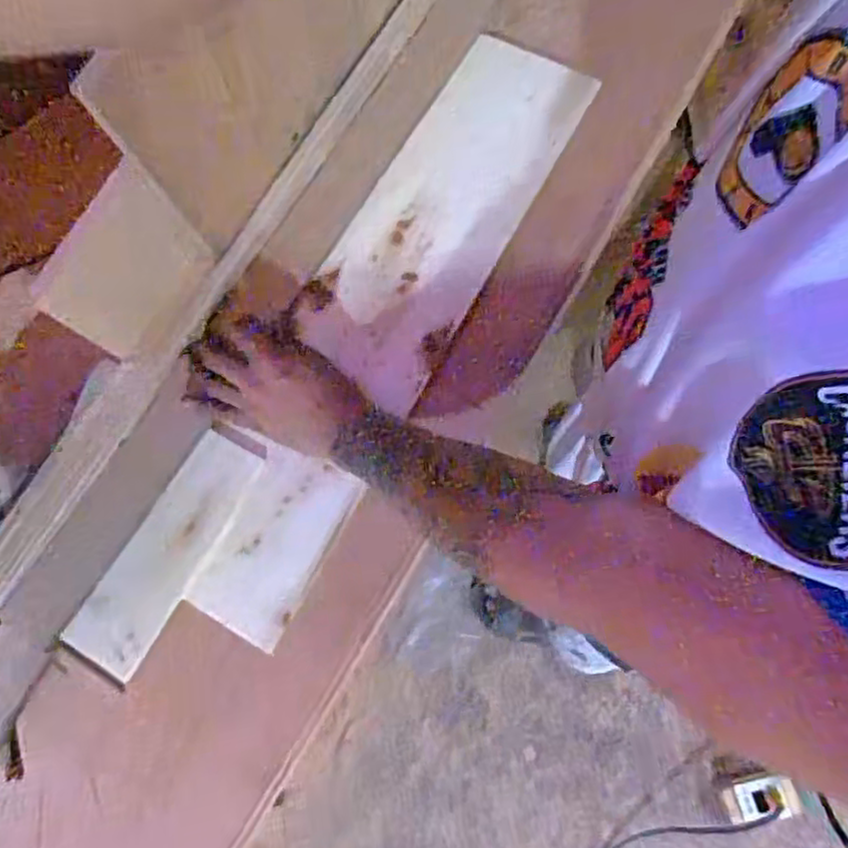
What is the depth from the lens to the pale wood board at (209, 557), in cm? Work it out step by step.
Edge pixels: (290, 451), (122, 684)
True size across the line of sight: about 24.0 cm
Size in pixels = sqrt((290 - 122)^2 + (684 - 451)^2) = 287 px
Focal length: about 710 px
Depth = focal length * true size / size in pixels = 710 * 24.0 / 287 = 59.4 cm
